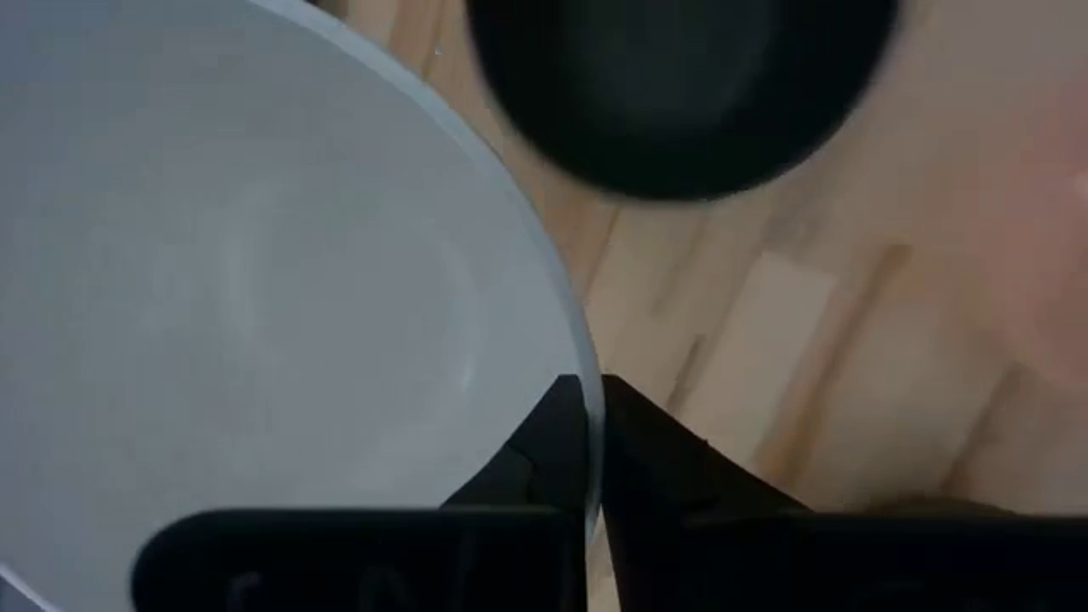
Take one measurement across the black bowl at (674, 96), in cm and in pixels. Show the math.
Physical size ≈ 12.9 cm
Edge pixels: (497, 99), (855, 99)
Size in pixels = 855 − 497 = 358 px
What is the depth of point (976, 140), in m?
0.252
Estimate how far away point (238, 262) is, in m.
0.135
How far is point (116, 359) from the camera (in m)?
0.137
